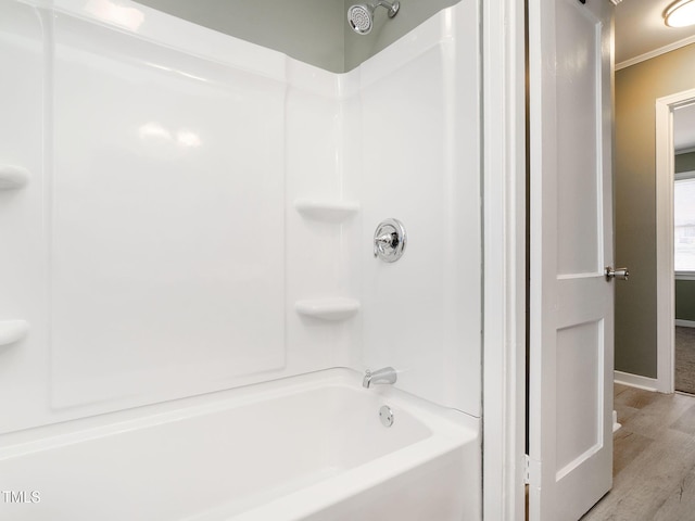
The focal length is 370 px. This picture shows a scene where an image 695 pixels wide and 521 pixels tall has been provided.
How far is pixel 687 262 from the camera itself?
17.2 ft

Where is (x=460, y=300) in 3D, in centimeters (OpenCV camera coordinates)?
(40, 14, 129)

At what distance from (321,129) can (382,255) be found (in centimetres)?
70

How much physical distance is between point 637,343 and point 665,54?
6.96ft

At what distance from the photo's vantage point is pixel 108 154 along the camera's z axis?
4.22 ft

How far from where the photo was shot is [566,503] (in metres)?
1.34

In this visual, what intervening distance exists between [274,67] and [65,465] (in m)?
1.66

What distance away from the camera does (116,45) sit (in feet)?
4.25

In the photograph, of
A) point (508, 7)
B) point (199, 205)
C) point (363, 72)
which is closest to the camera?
point (508, 7)

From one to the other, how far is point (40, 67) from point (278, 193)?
2.89ft

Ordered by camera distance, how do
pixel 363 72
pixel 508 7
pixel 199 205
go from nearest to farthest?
pixel 508 7 < pixel 199 205 < pixel 363 72

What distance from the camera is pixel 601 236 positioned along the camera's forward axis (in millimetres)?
1530

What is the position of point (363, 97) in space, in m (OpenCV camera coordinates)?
(0.07, -0.77, 1.74)

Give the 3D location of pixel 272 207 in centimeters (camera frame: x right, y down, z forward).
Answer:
(-33, -23, 162)

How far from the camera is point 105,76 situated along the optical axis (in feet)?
4.20

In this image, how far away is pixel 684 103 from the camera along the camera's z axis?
255cm

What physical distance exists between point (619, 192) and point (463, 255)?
244 centimetres

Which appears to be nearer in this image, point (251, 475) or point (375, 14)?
point (251, 475)

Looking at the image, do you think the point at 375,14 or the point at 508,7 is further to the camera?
the point at 375,14

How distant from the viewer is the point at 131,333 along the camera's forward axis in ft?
4.33

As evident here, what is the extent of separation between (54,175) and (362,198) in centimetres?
116

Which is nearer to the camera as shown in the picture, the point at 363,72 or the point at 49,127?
the point at 49,127

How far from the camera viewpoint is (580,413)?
142 cm
